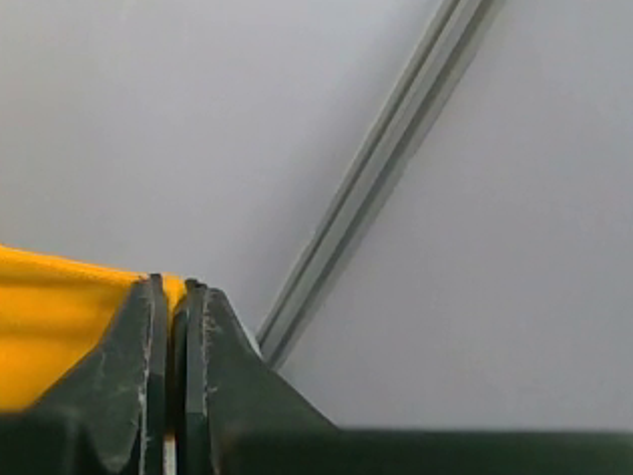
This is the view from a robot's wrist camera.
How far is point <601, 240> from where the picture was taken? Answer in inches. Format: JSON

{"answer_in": 19.5}

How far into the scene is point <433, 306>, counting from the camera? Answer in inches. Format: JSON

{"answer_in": 25.0}

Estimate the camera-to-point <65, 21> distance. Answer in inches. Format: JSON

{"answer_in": 21.7}

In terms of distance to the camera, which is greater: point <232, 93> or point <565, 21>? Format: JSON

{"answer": "point <232, 93>"}

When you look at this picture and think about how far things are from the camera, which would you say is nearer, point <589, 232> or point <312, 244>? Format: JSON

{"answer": "point <589, 232>"}

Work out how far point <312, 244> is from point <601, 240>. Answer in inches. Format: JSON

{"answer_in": 12.9}

